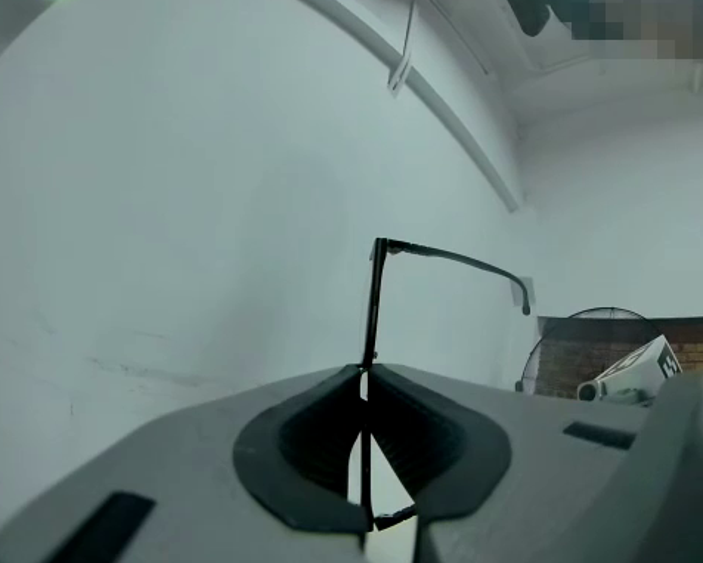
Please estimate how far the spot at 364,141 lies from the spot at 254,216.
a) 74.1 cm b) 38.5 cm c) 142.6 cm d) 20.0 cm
b) 38.5 cm
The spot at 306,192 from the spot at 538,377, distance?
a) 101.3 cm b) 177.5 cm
b) 177.5 cm
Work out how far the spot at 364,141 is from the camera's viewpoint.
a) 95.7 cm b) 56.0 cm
b) 56.0 cm
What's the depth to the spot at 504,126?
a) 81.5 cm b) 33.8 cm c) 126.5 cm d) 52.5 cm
c) 126.5 cm
